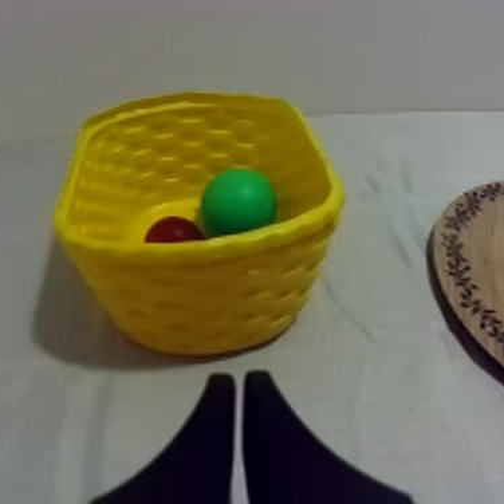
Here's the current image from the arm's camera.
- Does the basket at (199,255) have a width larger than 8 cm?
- Yes
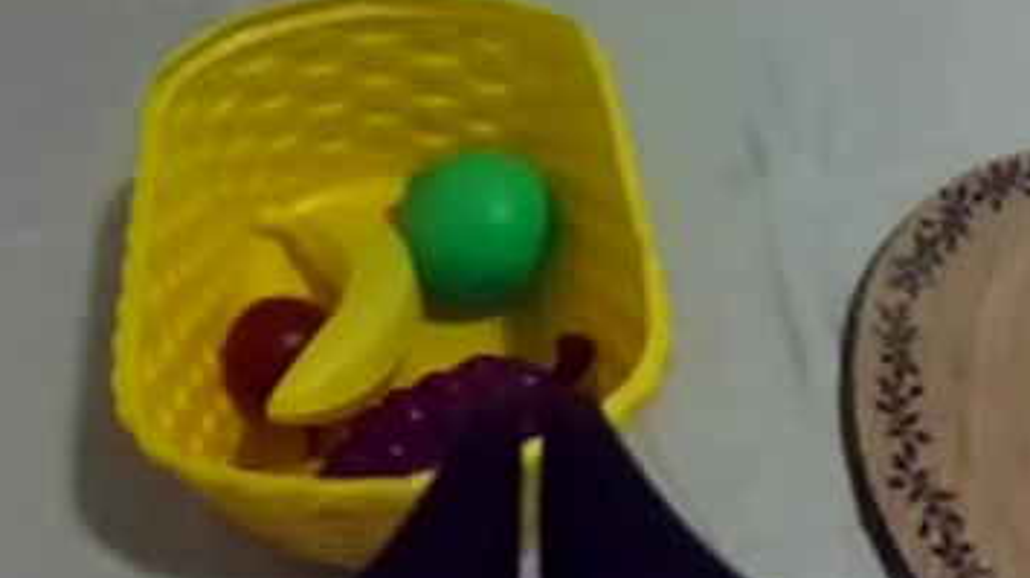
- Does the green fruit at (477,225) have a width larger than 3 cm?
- Yes
